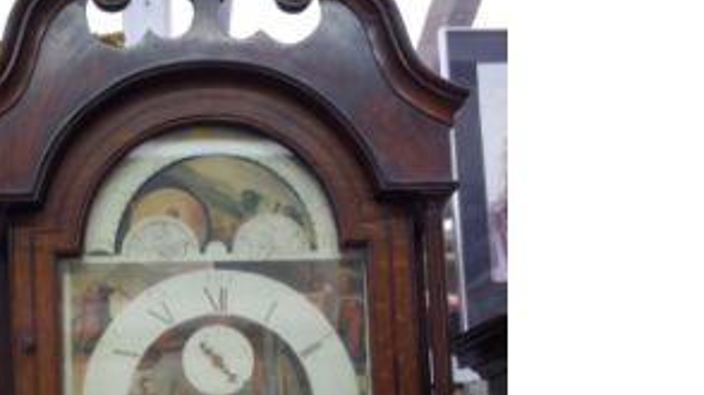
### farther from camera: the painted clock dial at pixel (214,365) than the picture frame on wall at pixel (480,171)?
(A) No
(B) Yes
A

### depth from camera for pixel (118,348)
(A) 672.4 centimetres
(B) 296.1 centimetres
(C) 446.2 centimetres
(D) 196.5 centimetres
D

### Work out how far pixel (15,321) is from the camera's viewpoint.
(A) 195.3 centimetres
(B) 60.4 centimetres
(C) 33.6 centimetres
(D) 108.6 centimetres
A

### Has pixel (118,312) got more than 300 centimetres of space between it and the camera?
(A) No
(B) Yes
A

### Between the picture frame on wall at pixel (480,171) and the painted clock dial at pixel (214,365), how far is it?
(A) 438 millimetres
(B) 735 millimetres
B

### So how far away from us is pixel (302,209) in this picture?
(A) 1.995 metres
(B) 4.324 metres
A

